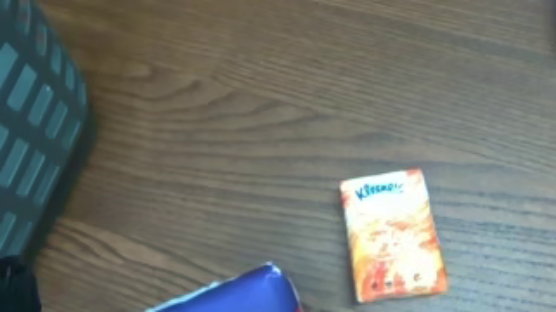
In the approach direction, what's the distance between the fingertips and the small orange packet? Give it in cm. 21.0
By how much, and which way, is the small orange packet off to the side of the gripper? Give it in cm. 4.0 right
